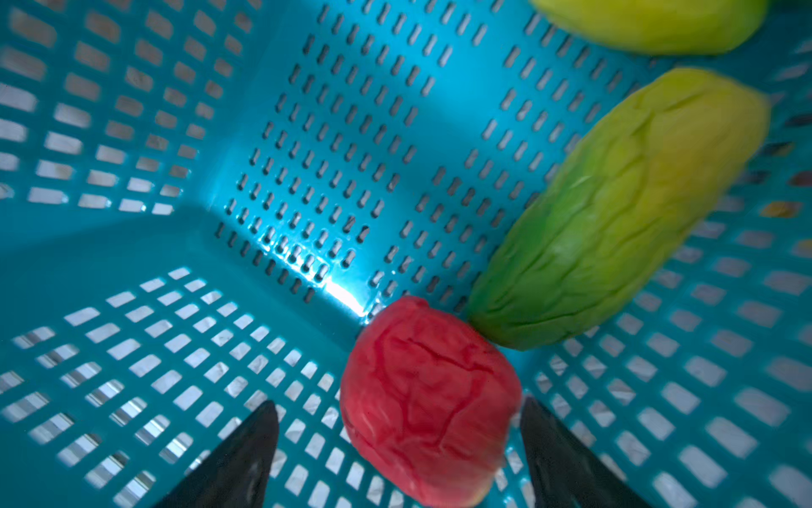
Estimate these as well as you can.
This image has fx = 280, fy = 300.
(1) How much lateral travel brings the tool tip in line with the red fruit @ [428, 396] in metres? Roughly is fine.
Solution: 0.01 metres to the right.
(2) How much should the hand move in the plane normal to the approach direction to point right at the teal basket @ [131, 131] in metres? Roughly is fine.
Solution: 0.12 metres to the left and 0.08 metres up, then it's aligned.
(3) How far is the teal basket @ [131, 131] from me, looking through this camera in metres? Roughly is fine.
Solution: 0.12 metres from the camera.
